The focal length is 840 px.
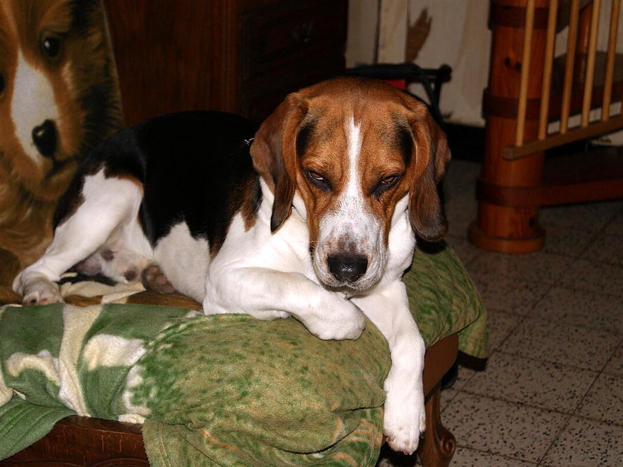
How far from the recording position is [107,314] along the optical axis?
2372 millimetres

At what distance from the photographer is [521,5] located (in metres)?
4.48

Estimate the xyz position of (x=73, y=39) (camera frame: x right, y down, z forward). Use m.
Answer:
(-0.90, -0.73, 3.17)

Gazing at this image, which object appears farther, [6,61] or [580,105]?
[580,105]

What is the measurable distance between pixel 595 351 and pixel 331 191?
2.08 metres

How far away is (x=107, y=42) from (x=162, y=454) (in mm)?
1843

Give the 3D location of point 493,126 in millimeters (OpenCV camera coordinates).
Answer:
(1029, -605, 4776)

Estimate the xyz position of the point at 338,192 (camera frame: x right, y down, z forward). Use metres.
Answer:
(0.07, -0.11, 2.23)

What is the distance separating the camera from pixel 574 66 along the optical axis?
535 cm

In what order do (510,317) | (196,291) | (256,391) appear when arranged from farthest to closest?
(510,317) → (196,291) → (256,391)

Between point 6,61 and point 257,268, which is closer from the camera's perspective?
point 257,268

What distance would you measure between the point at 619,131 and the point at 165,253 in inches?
165

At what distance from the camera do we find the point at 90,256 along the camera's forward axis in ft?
10.2

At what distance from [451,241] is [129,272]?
2.48m

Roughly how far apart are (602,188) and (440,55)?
1.97 m

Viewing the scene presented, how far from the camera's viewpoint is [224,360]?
2.07m

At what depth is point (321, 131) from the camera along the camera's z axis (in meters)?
2.25

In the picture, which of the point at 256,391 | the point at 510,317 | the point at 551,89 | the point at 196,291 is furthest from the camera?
the point at 551,89

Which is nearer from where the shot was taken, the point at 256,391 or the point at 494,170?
the point at 256,391

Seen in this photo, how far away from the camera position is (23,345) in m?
2.32

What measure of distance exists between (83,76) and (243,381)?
1686 millimetres

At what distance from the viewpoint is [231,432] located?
2.01 metres

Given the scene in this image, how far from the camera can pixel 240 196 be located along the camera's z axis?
105 inches
